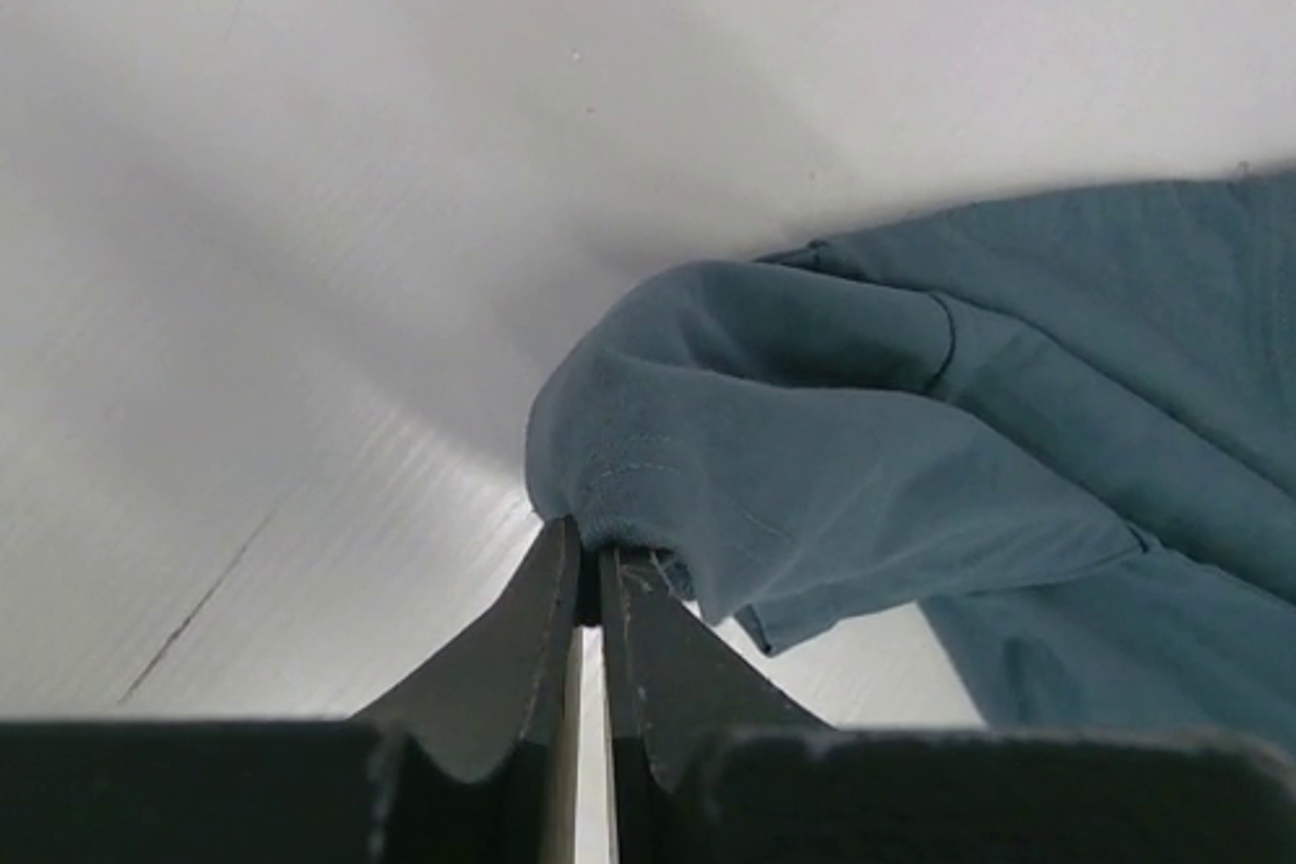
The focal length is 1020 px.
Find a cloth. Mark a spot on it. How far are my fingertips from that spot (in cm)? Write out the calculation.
Where the fingertips would meet: pixel (590, 542), depth ≈ 14.9 cm
Cloth: pixel (1107, 422), depth ≈ 28.5 cm
Ahead = object depth − fingertip depth = 28.5 − 14.9 = 13.6 cm
Right of the fingertips ≈ 14.3 cm
Down from the fingertips ≈ -1.8 cm
Total distance = √(ahead² + right² + down²) = √(13.6² + 14.3² + (-1.8)²) = 19.8 cm
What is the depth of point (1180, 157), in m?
0.303
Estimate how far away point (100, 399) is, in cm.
23.8
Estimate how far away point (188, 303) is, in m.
0.241
